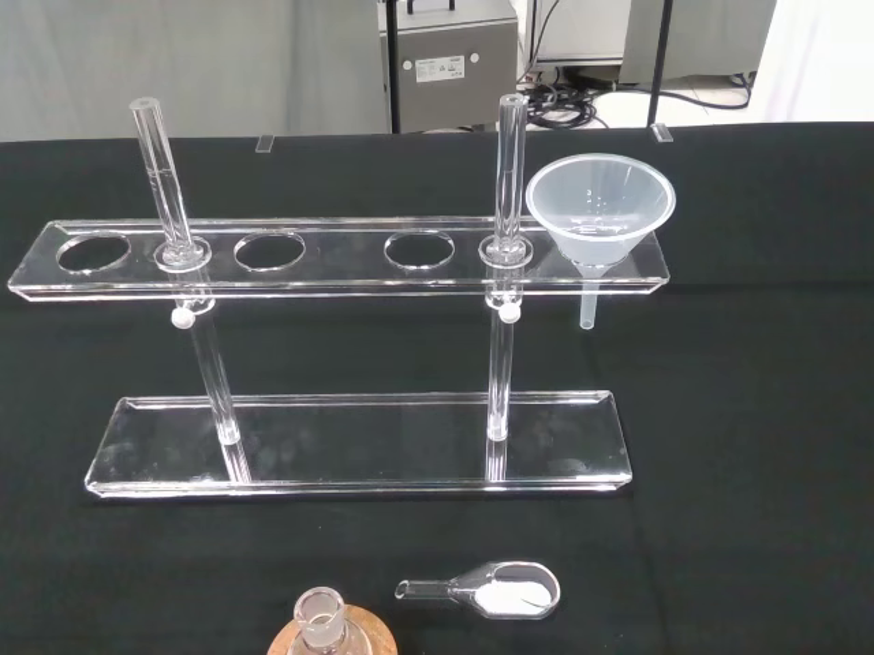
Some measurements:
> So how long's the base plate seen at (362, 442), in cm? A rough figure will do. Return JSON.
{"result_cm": 41}
